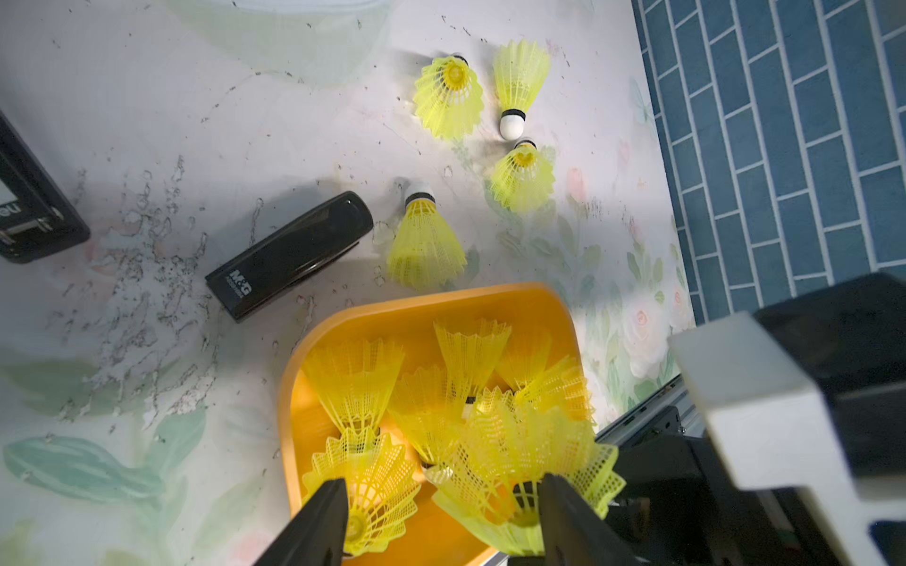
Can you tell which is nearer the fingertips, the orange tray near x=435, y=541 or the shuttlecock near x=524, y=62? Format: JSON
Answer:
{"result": "orange tray"}
